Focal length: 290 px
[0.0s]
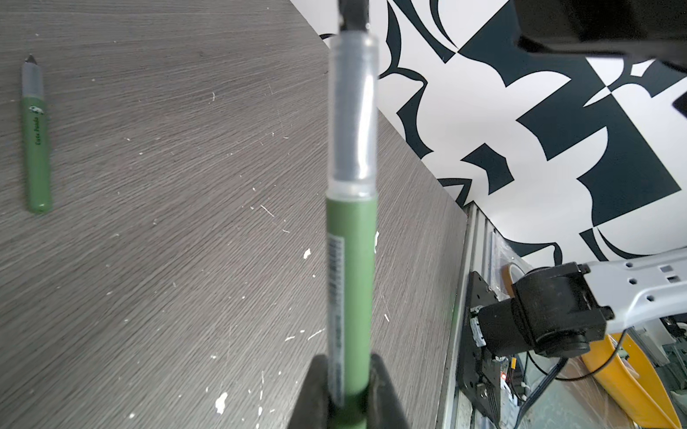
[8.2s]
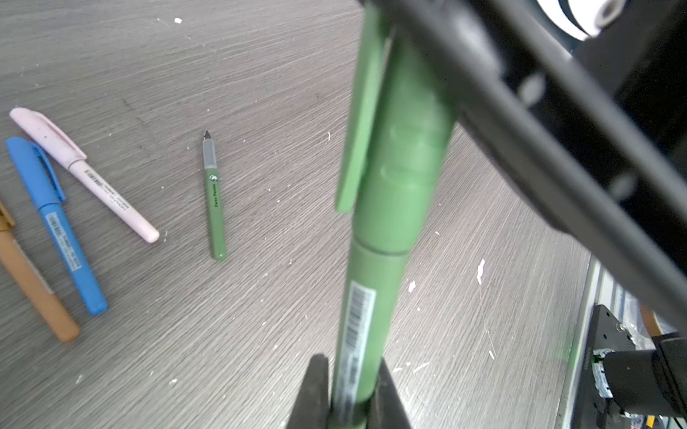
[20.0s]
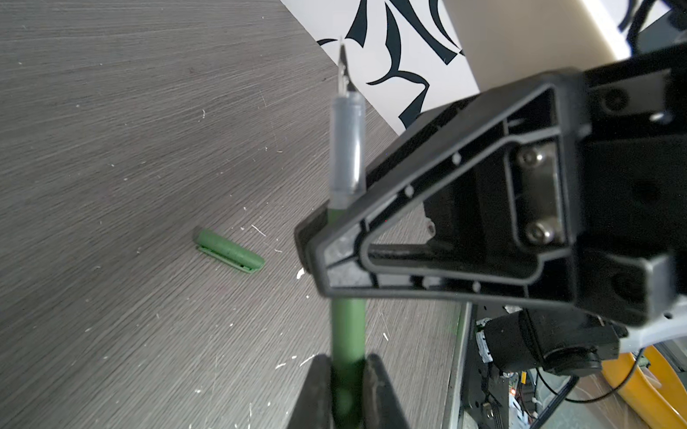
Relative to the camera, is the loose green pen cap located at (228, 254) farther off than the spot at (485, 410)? Nope
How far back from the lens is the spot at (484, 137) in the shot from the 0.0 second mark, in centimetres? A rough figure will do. Depth: 61 centimetres.
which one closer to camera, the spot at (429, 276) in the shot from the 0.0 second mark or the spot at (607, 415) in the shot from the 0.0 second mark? It looks like the spot at (429, 276) in the shot from the 0.0 second mark is nearer.
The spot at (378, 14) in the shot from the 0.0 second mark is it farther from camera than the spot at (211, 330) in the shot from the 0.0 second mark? Yep
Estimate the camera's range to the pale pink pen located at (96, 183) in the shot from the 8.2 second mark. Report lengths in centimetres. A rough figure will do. 23 centimetres.
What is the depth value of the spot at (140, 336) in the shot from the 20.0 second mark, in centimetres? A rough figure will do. Roughly 19 centimetres from the viewpoint.
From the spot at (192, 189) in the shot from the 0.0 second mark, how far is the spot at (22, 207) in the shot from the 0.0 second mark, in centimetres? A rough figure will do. ~10 centimetres
